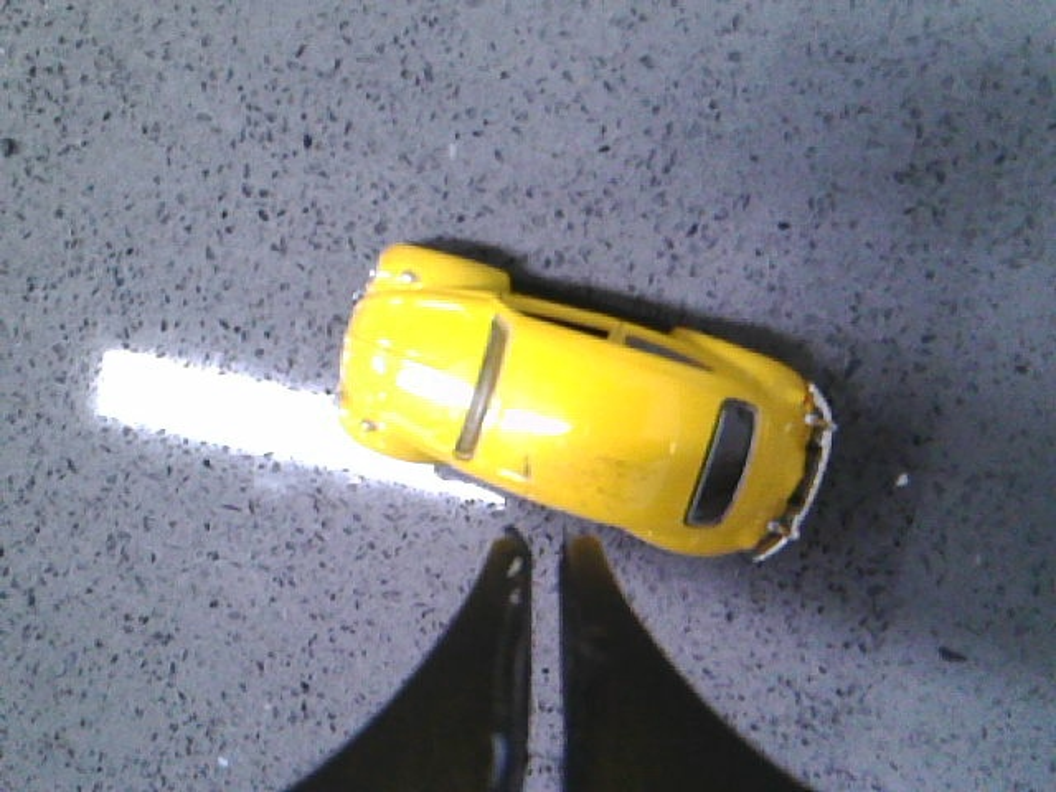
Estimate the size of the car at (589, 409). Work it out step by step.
Physical span: about 10.8 cm
Endpoints: (348, 329), (818, 485)
Apparent span = sqrt((818 - 348)^2 + (485 - 329)^2) = 495 px
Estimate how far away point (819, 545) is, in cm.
19.0
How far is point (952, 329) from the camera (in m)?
0.183
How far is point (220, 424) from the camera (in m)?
0.205
